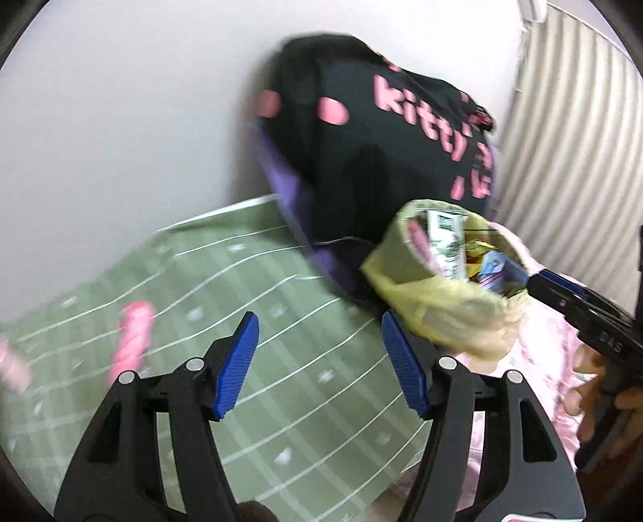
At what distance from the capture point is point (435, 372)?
7.0 cm

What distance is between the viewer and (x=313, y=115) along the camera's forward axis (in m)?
0.256

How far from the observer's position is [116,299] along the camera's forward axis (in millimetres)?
250

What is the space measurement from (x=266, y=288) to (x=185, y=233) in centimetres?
12.9

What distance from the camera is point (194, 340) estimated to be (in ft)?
0.825

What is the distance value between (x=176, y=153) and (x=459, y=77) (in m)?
0.810

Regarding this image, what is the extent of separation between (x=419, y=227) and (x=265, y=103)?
25.9cm

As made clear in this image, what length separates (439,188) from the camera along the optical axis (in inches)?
16.39

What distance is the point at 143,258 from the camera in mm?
261

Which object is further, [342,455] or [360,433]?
[360,433]

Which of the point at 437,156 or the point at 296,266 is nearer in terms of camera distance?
the point at 296,266

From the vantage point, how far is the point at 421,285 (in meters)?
0.231

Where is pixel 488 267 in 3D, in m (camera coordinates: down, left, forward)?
(0.012, -0.213, 0.258)

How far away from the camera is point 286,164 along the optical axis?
0.952 feet

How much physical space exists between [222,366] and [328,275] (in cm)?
28.0

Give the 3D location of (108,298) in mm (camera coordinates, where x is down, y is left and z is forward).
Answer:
(55, 290, 245)

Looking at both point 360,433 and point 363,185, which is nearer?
point 360,433

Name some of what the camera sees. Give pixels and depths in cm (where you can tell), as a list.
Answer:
- pink wrapper [134, 341]: 20.8 cm
- ribbed curtain [562, 140]
- green checked sheet [264, 320]
